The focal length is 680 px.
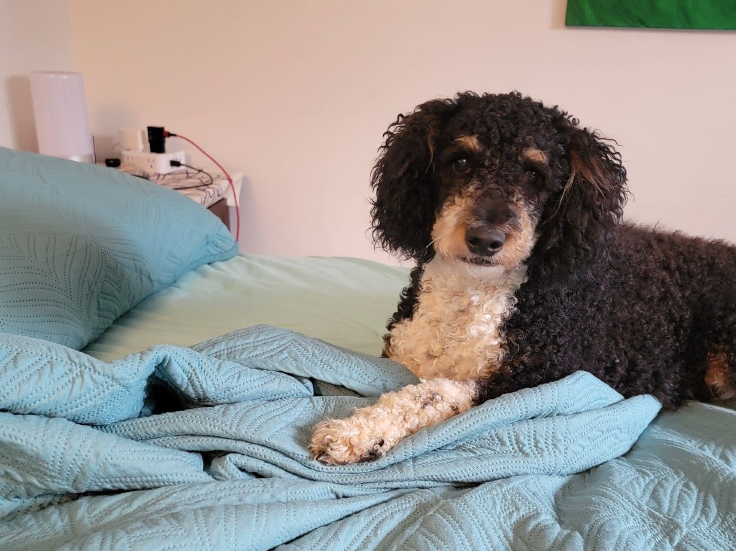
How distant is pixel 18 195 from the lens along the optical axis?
1.62 meters

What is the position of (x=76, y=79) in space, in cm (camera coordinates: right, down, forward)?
(-105, -70, 261)

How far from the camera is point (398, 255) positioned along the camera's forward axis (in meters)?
1.52

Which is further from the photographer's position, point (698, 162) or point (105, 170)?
point (698, 162)

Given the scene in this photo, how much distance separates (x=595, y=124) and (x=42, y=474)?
2.60m

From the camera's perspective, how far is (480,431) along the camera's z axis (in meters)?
1.12

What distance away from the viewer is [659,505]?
1021 mm

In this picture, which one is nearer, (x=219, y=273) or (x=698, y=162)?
(x=219, y=273)

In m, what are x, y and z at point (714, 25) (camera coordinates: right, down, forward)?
(1.36, -0.98, 2.65)

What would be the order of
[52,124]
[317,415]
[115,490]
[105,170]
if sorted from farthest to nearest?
1. [52,124]
2. [105,170]
3. [317,415]
4. [115,490]

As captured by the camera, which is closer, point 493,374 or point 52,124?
point 493,374

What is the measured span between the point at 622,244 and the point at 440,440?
688 mm

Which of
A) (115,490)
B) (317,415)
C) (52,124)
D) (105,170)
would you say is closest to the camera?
(115,490)

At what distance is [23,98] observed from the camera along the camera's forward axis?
2736 millimetres

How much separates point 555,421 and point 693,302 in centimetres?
57

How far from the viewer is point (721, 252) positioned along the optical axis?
1581 mm

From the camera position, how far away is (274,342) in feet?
4.36

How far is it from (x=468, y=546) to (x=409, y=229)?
70 centimetres

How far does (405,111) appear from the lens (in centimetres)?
299

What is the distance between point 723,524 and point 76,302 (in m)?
1.32

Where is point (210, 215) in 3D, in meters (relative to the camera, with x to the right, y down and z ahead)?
(-0.48, -0.18, 2.18)

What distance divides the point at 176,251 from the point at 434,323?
846 mm

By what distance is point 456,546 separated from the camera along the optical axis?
88cm
